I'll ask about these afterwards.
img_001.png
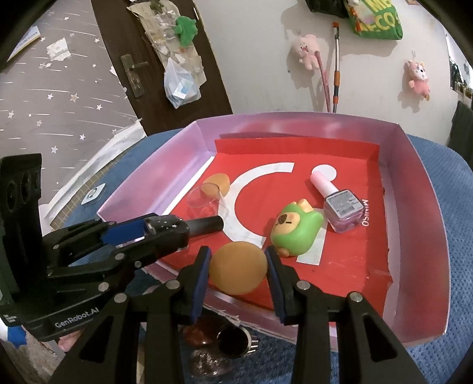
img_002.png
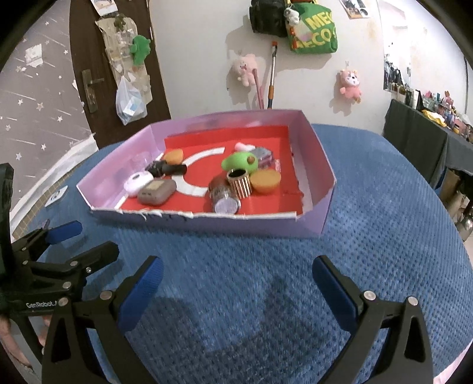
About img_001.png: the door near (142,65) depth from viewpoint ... 61 cm
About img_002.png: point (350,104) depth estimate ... 101 cm
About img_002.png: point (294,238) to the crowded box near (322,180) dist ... 6 cm
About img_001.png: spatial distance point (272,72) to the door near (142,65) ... 84 cm
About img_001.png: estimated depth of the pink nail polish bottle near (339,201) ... 15 cm
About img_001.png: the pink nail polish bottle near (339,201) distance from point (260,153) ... 15 cm
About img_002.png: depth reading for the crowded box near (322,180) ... 15 cm
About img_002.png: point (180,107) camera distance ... 130 cm
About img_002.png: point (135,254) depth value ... 17 cm
